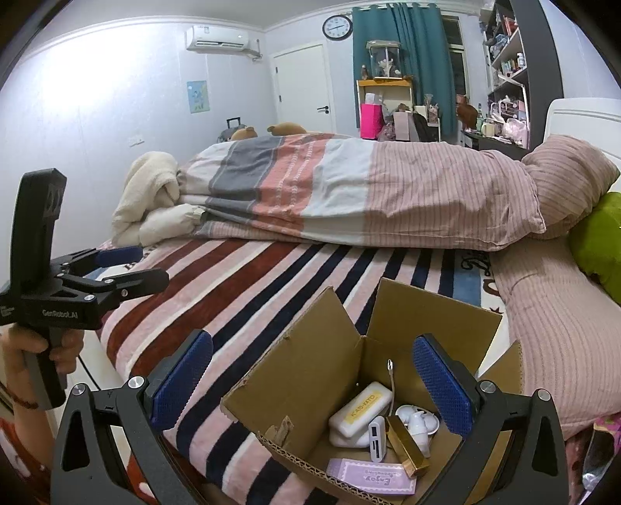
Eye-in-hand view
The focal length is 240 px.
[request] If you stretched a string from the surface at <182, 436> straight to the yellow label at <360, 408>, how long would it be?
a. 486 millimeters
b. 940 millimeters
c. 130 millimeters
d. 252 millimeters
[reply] d. 252 millimeters
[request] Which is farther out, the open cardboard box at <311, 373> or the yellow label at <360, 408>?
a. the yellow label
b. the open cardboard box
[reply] a. the yellow label
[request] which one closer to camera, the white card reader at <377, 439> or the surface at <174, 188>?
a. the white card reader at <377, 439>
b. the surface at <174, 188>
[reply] a. the white card reader at <377, 439>
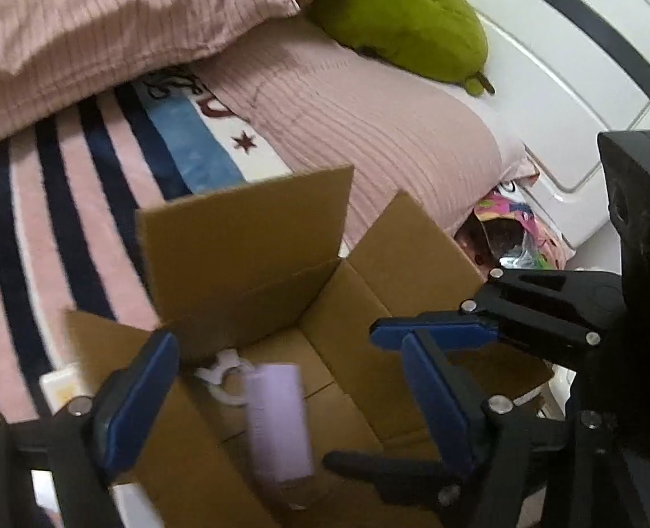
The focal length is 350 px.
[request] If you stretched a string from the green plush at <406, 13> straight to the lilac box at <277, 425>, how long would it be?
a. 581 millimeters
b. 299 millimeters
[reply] a. 581 millimeters
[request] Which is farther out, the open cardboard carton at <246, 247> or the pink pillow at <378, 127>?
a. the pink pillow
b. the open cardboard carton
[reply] a. the pink pillow
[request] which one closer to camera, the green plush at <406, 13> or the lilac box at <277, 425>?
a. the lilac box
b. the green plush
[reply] a. the lilac box
